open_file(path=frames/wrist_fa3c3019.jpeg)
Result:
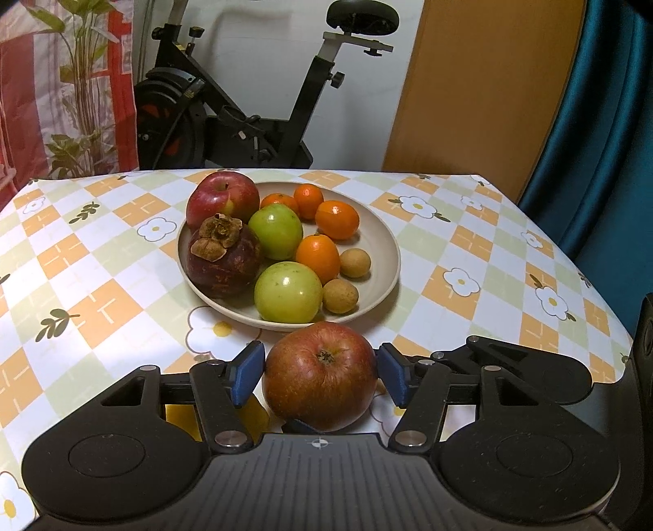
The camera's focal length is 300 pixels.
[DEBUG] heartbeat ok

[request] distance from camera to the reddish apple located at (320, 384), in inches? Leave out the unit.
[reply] 4.7
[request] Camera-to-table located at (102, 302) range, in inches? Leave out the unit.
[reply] 7.4
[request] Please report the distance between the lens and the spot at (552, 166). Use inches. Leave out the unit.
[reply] 17.2
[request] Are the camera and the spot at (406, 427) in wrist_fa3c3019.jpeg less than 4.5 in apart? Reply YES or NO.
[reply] YES
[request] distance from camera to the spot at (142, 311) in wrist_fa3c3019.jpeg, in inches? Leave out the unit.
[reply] 7.6
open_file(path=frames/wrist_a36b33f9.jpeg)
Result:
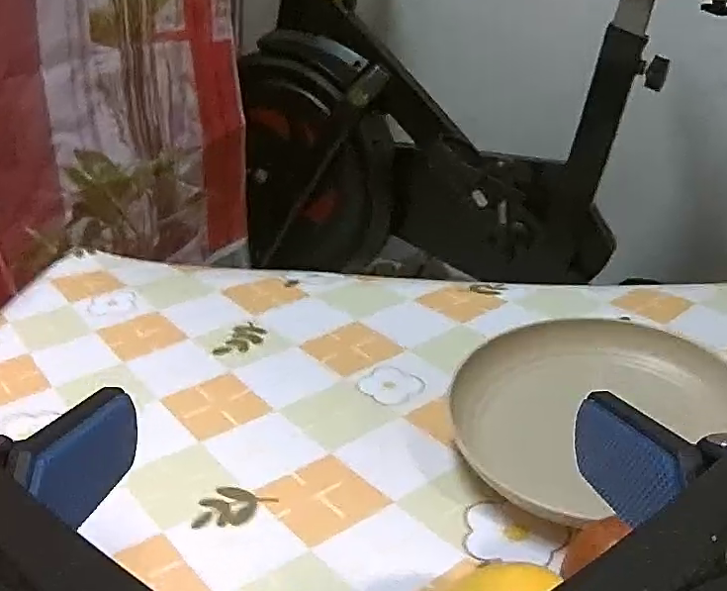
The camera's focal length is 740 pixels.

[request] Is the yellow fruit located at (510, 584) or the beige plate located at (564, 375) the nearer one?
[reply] yellow fruit
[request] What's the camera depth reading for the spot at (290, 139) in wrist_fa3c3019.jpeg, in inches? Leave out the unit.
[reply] 33.7
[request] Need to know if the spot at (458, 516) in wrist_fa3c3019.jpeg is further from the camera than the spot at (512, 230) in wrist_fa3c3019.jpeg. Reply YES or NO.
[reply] NO
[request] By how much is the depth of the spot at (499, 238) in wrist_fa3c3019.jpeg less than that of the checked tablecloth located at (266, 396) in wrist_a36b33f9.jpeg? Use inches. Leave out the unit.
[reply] 4.2
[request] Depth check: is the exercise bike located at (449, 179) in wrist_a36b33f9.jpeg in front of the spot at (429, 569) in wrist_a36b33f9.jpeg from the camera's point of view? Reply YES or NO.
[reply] NO
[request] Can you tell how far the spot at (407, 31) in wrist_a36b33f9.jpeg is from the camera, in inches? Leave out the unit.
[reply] 54.7
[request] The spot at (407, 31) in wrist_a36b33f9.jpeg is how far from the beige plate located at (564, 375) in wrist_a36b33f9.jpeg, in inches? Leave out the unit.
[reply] 43.3
